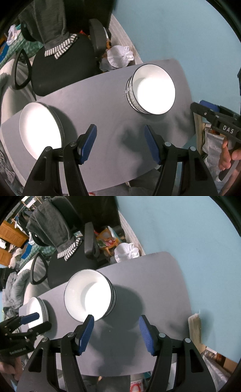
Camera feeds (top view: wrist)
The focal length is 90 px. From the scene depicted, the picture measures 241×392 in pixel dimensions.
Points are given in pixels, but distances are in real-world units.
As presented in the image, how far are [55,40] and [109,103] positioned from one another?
58.2 cm

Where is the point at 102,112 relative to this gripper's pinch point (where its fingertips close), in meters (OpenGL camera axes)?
(-0.049, 0.005, -0.119)

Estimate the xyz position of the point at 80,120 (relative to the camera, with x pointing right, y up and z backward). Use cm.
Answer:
(-11.0, -5.1, -23.4)

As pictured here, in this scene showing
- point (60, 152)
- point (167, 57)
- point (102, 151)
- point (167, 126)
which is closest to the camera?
point (60, 152)

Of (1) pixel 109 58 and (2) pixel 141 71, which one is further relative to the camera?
(1) pixel 109 58

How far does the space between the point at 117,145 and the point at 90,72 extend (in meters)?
0.404

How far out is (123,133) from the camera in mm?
257

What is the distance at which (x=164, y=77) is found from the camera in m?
0.203

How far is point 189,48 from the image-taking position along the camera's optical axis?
0.245 m

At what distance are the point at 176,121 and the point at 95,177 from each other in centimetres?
35.3

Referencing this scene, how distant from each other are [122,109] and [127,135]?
0.258 feet

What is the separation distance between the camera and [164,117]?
11.44 inches

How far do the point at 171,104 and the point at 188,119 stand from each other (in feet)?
0.800

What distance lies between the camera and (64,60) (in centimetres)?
43.7

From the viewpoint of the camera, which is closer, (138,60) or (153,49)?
(153,49)

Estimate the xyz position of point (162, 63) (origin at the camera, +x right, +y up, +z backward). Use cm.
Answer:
(16.5, 14.8, -31.0)

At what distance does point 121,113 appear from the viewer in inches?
10.27

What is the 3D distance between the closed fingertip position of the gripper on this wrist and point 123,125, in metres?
0.133

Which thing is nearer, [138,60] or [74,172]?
[74,172]

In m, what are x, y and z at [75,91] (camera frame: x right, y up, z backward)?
(-0.125, 0.031, -0.238)

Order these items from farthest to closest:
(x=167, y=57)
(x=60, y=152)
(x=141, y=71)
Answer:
1. (x=167, y=57)
2. (x=141, y=71)
3. (x=60, y=152)

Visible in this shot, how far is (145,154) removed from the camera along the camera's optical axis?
266 millimetres

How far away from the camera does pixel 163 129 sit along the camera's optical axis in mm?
287

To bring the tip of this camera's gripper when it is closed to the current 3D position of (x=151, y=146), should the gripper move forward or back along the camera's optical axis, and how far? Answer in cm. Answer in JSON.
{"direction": "back", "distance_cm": 4.4}

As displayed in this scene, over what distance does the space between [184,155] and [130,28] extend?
2.455ft

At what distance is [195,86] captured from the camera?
30.0 cm

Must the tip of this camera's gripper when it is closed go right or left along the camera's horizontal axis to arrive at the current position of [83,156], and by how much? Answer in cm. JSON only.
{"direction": "left", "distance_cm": 3.2}
